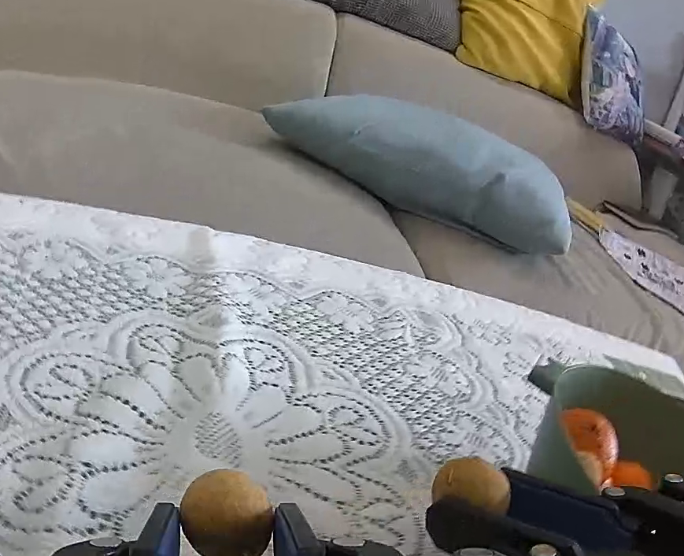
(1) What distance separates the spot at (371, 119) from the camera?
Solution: It's roughly 31.5 inches from the lens.
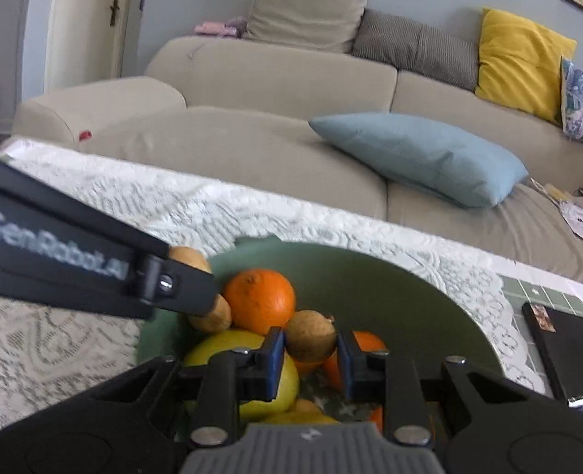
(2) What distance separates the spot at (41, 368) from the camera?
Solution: It's roughly 7.6 inches from the lens.
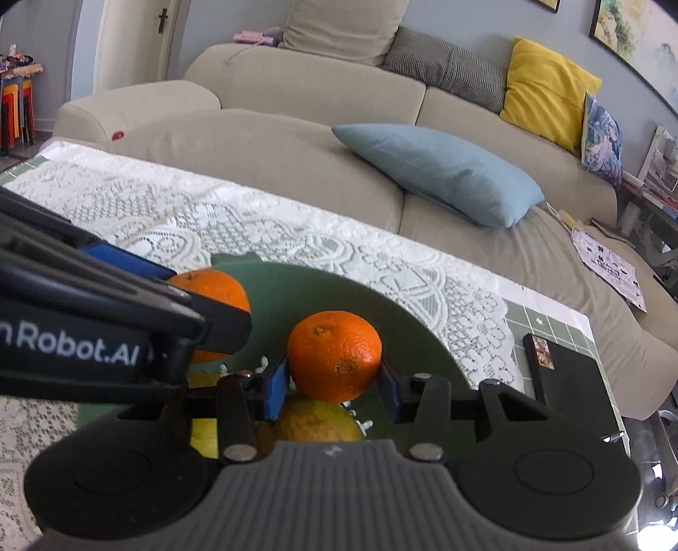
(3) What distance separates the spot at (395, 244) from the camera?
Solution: It's roughly 17.5 inches from the lens.
